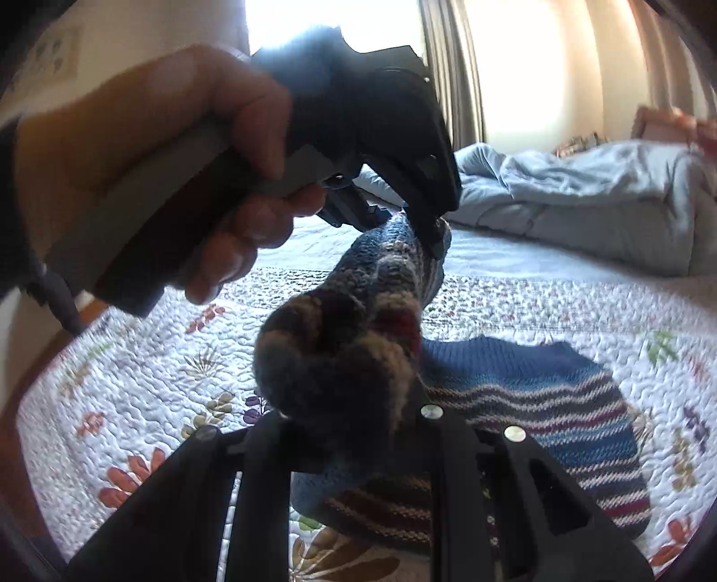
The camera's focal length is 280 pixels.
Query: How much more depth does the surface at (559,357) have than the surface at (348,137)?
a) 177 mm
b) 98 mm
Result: a
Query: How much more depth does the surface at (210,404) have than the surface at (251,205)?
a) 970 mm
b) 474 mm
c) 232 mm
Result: c
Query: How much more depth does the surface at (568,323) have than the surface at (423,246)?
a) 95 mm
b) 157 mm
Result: b
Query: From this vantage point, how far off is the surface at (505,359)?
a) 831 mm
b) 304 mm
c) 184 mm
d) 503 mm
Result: b
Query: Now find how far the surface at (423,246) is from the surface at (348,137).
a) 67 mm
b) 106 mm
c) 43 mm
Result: b
